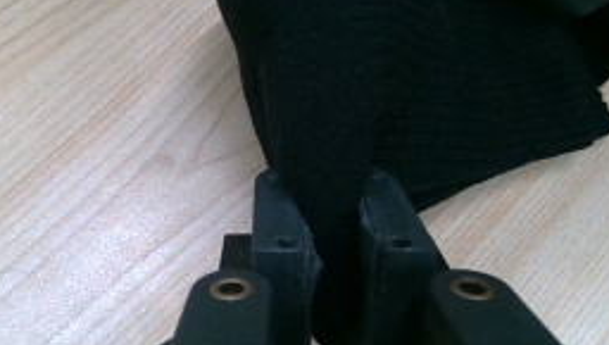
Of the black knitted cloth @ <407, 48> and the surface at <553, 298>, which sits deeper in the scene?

The surface at <553, 298>.

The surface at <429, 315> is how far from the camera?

About 69 mm.

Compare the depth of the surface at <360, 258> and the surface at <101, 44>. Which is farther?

The surface at <101, 44>.

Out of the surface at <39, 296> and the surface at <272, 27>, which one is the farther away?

The surface at <39, 296>.

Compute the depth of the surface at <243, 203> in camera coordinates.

About 149 mm.

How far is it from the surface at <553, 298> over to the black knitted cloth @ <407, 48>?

About 94 mm.

